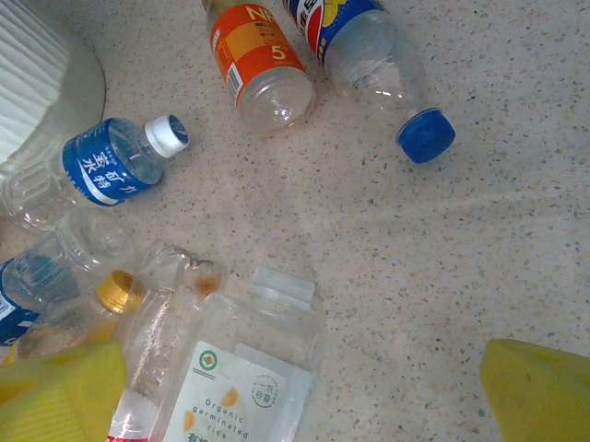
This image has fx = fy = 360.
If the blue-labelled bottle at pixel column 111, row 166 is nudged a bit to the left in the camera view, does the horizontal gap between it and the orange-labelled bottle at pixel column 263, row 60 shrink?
No.

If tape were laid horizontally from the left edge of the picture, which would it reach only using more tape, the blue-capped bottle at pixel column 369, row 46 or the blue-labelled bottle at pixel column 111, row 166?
The blue-capped bottle.

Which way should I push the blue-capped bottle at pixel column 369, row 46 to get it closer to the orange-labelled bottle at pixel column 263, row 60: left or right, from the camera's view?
Left.

